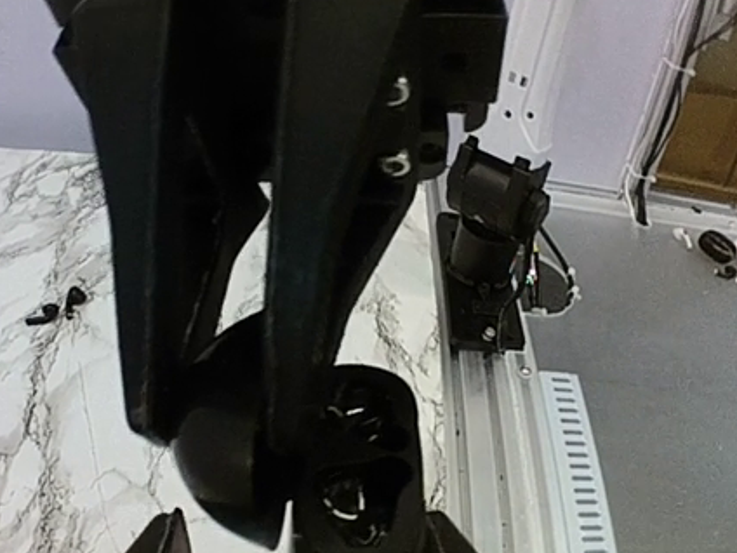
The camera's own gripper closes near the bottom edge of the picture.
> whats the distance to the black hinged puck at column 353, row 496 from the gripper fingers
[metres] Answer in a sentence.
The separation between the fingertips and the black hinged puck at column 353, row 496 measures 0.015 metres.
